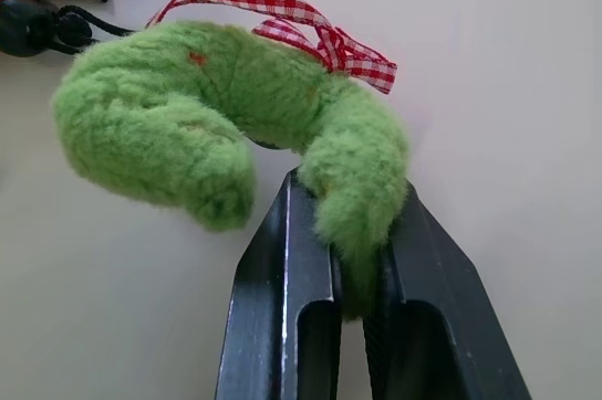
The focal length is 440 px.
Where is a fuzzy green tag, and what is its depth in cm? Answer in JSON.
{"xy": [224, 123], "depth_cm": 7.5}
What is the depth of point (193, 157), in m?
0.068
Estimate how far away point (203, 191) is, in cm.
6.7
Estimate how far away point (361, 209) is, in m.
0.065
